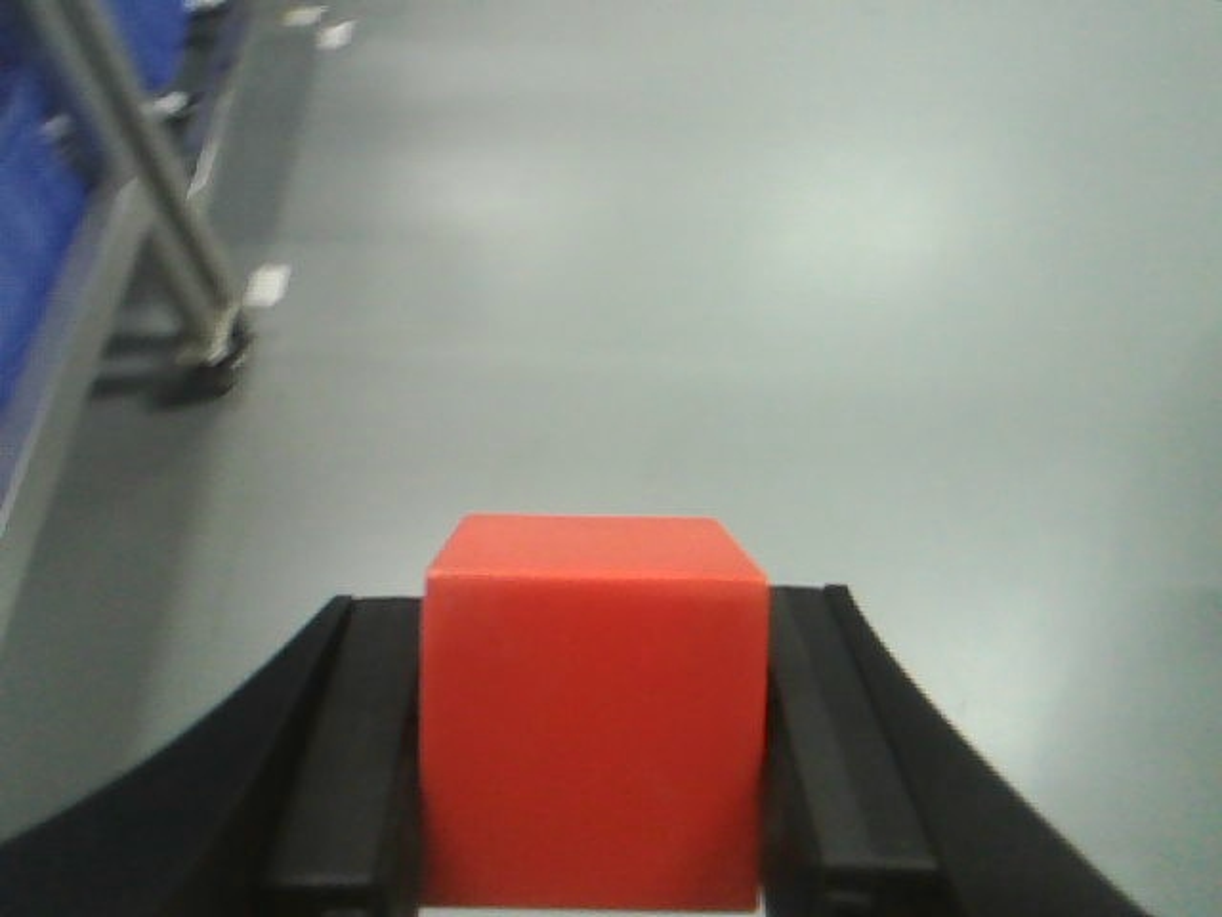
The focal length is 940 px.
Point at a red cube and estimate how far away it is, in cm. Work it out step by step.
Pixel: (596, 648)
Edge pixels: (420, 709), (764, 715)
Apparent size = sqrt((764 - 420)^2 + (715 - 709)^2) = 344 px
Physical size ≈ 3.5 cm
Distance = focal length * physical size / apparent size = 940 * 3.5 / 344 = 9.6 cm
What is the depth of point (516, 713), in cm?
9.5
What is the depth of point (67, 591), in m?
1.127
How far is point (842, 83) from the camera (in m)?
1.600
